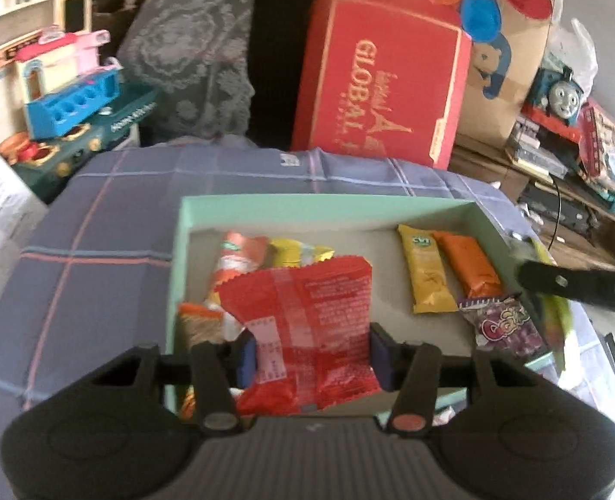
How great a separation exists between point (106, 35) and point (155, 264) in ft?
2.440

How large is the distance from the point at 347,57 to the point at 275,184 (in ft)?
1.049

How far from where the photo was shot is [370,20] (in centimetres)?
50.2

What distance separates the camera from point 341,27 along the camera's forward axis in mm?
511

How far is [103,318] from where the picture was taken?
263 millimetres

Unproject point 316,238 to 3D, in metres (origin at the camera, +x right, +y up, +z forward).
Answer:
(0.010, 0.013, 0.373)

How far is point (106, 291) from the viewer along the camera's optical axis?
11.15 inches

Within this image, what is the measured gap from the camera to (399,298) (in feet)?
1.097

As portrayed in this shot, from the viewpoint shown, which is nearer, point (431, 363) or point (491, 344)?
point (431, 363)

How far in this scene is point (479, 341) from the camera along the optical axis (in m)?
0.295

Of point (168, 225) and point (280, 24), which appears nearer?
point (168, 225)

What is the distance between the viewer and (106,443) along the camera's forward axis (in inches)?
1.78

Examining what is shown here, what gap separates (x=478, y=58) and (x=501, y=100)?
12.7 cm

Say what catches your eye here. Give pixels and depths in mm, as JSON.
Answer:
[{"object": "orange packet", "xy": [468, 265], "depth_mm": 358}, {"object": "toy train", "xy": [561, 94], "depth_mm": 538}, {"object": "red snack packet", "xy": [306, 319], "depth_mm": 129}, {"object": "purple candy bag", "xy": [505, 325], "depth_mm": 294}, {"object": "yellow packet", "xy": [425, 276], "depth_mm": 345}, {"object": "mint-green box", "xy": [323, 206], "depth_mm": 362}]

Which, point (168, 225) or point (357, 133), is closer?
point (168, 225)

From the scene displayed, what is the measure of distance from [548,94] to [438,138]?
1.205ft

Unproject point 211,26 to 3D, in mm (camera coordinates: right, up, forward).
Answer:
(-289, 666, 757)

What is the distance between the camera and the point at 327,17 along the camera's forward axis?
0.503m
